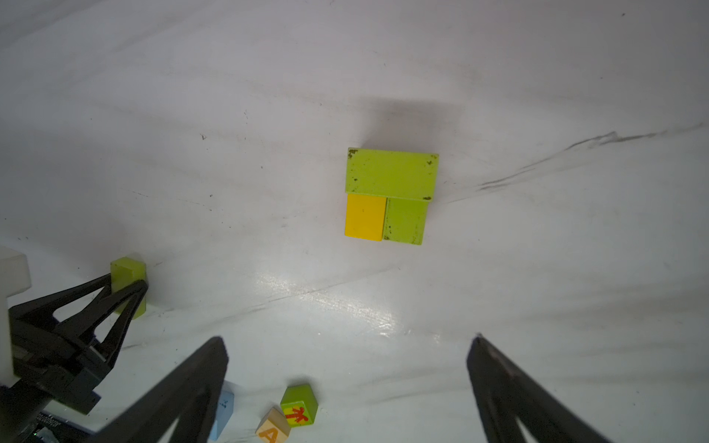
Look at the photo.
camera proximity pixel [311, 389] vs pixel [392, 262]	Pixel [392, 262]
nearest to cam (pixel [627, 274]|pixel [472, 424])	Pixel [627, 274]
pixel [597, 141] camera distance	0.185 m
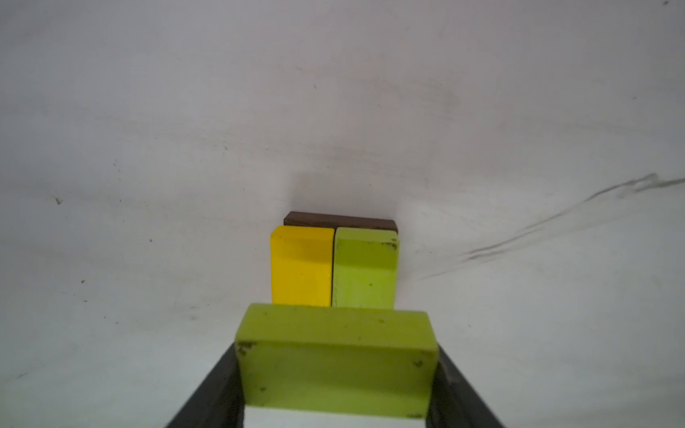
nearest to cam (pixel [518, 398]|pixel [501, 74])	Pixel [501, 74]
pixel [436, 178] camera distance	0.144 m
